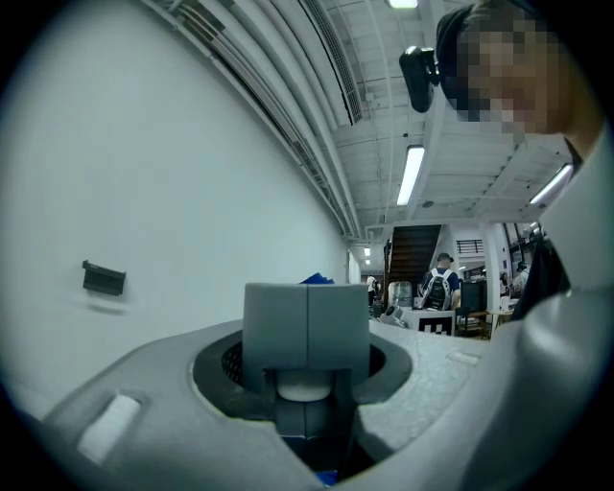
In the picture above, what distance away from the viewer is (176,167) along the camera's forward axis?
1.783ft

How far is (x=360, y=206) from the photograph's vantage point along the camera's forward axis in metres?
2.94

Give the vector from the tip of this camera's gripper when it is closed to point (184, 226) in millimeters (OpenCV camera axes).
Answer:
(-603, -134, 500)

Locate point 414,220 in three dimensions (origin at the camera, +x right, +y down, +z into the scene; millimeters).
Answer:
(2646, -536, 2896)

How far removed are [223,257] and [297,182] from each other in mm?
1294

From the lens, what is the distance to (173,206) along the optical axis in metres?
0.55

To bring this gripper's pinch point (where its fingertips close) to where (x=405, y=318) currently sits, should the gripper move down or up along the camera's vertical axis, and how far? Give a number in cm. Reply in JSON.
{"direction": "down", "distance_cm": 4.5}

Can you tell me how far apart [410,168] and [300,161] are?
1.29 m

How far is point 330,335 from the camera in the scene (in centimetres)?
6.1

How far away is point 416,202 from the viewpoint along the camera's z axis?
7.091 ft

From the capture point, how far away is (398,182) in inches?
80.23

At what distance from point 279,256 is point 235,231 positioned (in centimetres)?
53.1

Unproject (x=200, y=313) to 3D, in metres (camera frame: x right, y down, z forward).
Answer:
(-0.558, 0.384, 0.645)

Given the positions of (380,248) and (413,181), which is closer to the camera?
(413,181)

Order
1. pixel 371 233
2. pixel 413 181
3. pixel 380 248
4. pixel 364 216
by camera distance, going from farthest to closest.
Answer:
1. pixel 380 248
2. pixel 371 233
3. pixel 364 216
4. pixel 413 181

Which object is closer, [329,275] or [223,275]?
[223,275]

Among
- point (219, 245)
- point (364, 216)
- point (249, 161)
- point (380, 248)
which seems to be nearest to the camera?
point (219, 245)

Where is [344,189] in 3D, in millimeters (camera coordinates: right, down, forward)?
(601, -764, 1952)

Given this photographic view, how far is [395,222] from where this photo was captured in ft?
9.79

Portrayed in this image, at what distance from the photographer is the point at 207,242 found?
2.392 ft

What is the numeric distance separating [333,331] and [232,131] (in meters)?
1.27

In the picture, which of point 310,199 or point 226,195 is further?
point 310,199

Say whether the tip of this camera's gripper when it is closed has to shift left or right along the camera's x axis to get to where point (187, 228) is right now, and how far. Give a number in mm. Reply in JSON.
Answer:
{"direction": "left", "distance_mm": 596}

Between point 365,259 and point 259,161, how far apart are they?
4.60 m

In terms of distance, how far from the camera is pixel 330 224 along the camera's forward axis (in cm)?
283.0

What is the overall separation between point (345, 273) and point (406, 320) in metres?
4.17

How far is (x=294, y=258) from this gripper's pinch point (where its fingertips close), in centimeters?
146.3
